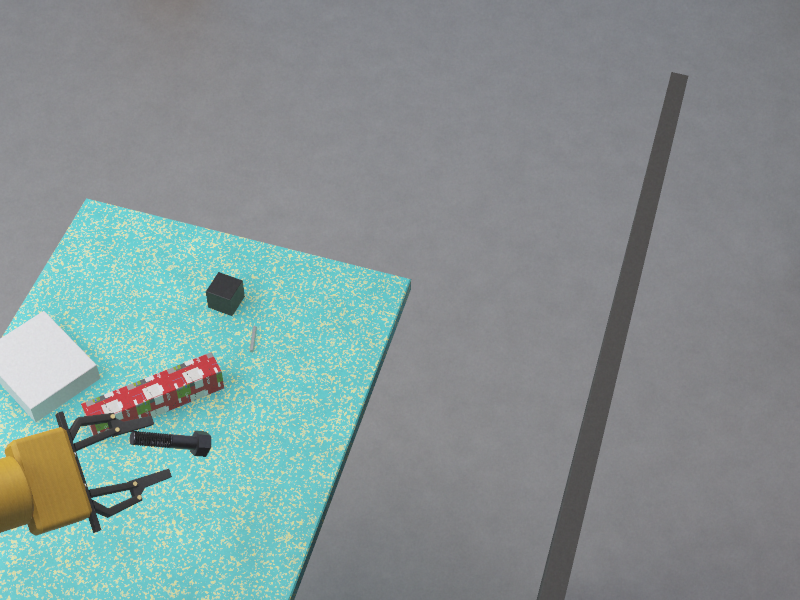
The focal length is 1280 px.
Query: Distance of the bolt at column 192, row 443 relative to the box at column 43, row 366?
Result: around 1.5 ft
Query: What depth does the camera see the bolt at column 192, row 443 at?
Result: around 4.6 ft
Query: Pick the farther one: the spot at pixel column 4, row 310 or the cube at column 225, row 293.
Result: the spot at pixel column 4, row 310
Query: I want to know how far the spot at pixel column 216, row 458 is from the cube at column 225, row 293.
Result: around 0.8 ft
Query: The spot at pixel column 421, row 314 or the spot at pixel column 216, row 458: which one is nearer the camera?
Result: the spot at pixel column 216, row 458
